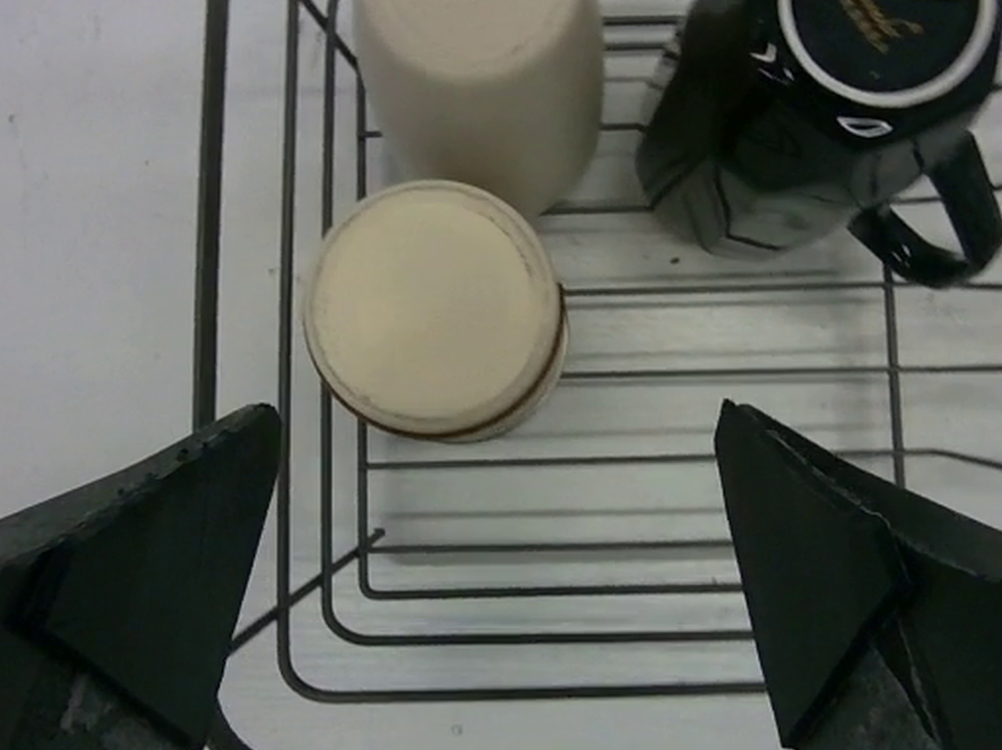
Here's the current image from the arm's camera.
[request] Can I get the width of the tan cup at pixel <435, 330>, in inches? Leave out the unit.
[reply] 2.5
[request] Find the distance between the mug at pixel <478, 36> and the camera. Measure in inches. Leave out the unit.
[reply] 6.8
[request] depth of the tan cup at pixel <435, 330>
Measure in inches. Leave out the unit.
[reply] 7.4
